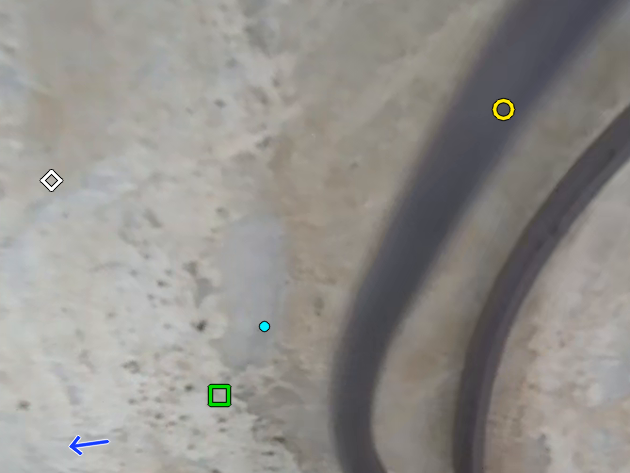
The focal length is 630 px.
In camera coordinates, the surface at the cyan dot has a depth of 9.4 centimeters.
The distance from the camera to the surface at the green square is 9.4 centimeters.
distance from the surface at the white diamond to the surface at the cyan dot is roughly 3.4 centimeters
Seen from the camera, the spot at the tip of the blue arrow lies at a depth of 9.5 centimeters.
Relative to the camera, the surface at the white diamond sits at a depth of 9.2 centimeters.
